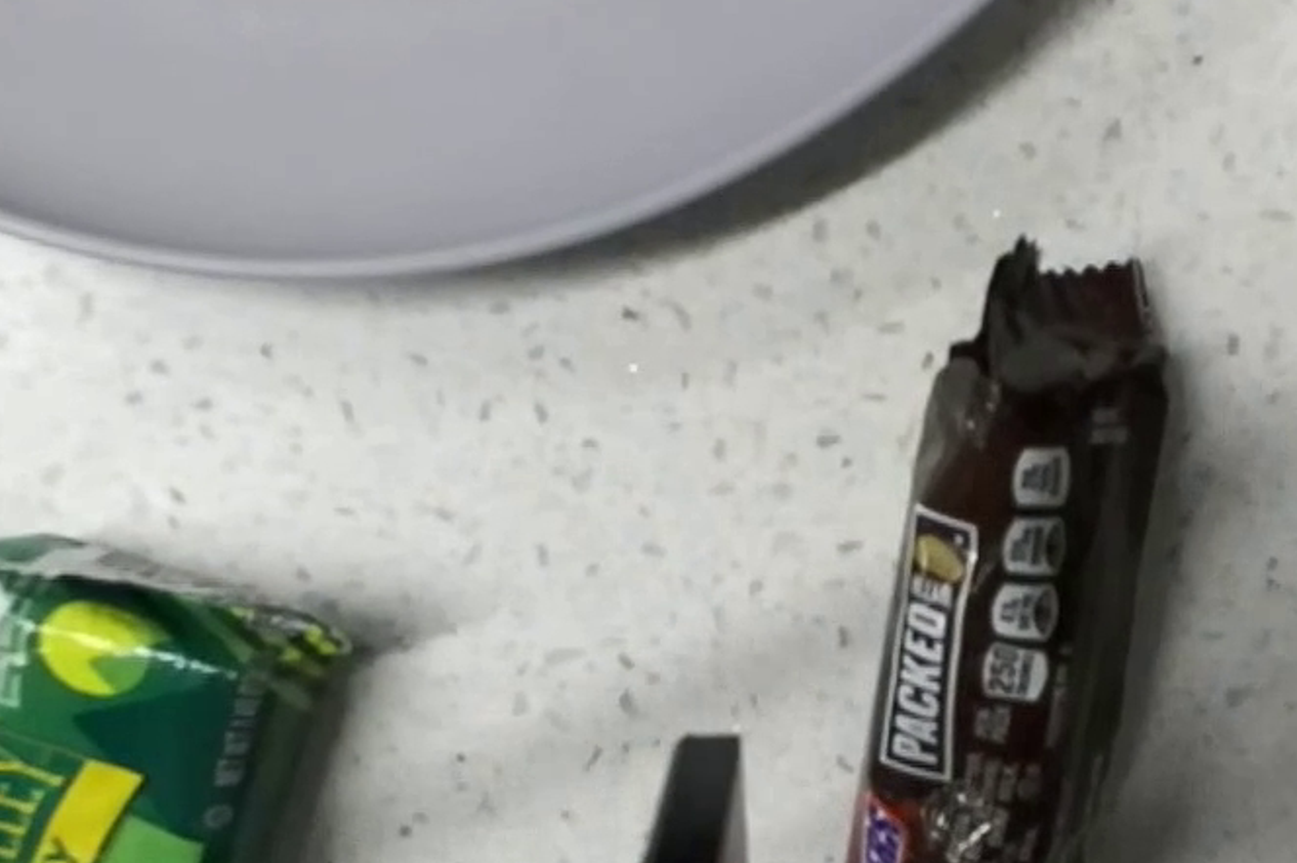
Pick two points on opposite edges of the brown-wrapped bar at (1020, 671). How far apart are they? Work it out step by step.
Actual size ~ 3.2 cm
Opposite edges: (884, 649), (1121, 688)
Apparent size = sqrt((1121 - 884)**2 + (688 - 649)**2) = 240 px
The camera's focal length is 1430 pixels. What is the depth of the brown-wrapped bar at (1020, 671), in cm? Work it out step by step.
Depth = focal length * actual size / apparent size = 1430 * 3.2 / 240 = 19.1 cm
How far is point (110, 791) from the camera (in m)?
0.199
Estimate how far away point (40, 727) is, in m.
0.196
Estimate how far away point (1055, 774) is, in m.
0.184
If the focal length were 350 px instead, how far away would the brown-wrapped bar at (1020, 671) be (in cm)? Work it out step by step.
Depth = focal length * actual size / apparent size = 350 * 3.2 / 240 = 4.7 cm
